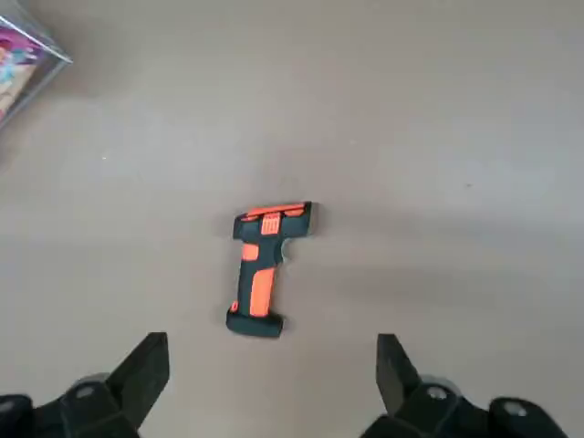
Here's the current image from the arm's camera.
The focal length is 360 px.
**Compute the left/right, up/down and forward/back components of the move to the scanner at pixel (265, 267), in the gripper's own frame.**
3.4 cm left / 4.5 cm down / 30.3 cm forward

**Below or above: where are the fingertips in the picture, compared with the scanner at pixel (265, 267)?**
below

